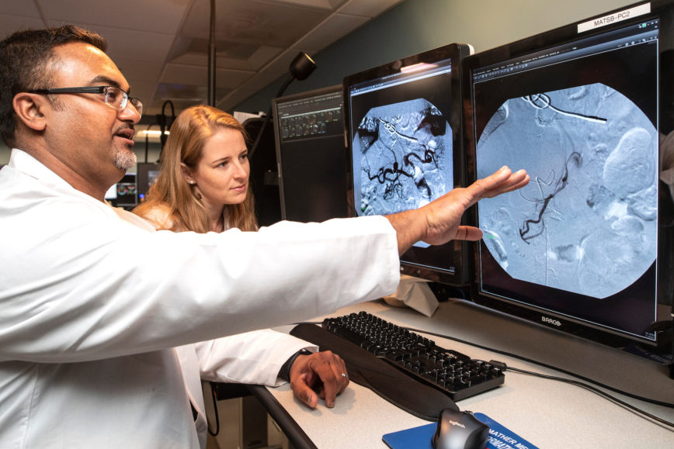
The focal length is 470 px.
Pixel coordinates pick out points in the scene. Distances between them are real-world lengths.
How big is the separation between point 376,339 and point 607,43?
0.66 metres

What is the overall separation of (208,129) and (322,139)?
0.62 metres

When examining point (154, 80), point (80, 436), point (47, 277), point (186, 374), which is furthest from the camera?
point (154, 80)

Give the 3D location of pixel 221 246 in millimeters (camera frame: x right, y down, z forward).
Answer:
(-147, 28, 591)

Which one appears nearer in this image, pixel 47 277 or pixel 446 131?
pixel 47 277

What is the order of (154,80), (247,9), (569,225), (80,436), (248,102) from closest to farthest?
(80,436)
(569,225)
(247,9)
(154,80)
(248,102)

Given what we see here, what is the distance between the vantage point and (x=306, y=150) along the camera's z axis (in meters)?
1.50

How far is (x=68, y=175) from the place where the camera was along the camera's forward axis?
0.85 meters

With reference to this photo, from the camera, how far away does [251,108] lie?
533 cm

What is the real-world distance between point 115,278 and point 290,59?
11.5 ft

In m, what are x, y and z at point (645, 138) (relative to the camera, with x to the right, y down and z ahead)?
(0.44, -0.12, 0.69)

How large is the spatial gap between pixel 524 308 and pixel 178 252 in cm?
66

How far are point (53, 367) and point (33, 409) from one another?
62mm

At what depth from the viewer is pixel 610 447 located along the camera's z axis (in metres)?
0.63

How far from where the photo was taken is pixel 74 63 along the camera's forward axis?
2.74 feet

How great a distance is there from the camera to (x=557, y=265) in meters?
0.83

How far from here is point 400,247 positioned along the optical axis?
67 centimetres

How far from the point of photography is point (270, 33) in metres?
3.14

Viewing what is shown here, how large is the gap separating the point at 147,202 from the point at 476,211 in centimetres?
150

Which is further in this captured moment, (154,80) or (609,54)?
(154,80)

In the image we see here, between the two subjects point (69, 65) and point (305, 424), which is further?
point (69, 65)

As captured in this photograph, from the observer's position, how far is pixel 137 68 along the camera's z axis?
4.04m

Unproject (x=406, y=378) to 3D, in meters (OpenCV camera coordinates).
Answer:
(0.12, 0.26, 0.81)
